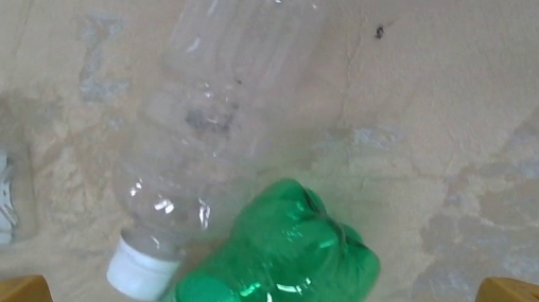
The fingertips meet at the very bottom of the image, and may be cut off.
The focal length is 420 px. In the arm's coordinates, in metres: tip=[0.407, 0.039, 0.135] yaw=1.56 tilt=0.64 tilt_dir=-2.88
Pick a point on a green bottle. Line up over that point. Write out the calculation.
Green bottle: at (293, 270)
Spot straight below the gripper: (298, 259)
Offset right in the image ≈ -0.001 m
Offset up in the image ≈ -0.004 m
Image right, in the arm's axes = (cos(yaw), sin(yaw)) = (cos(1.56), sin(1.56)) = (0.011, 1.000)
Image up, in the arm's axes = (-sin(yaw), cos(yaw)) = (-1.000, 0.011)
Move = offset right × image right + offset up × image up = -0.001 × (0.011, 1.000) + (-0.004) × (-1.000, 0.011) = (0.004, -0.001) m
Goal = tip + move = (0.407, 0.039) + (0.004, -0.001) = (0.411, 0.038) m
Length of the move = √(0.004² + (-0.001)²) = 0.004 m
Lined up already (within 0.02 m)? 0.004 < 0.02, so yes
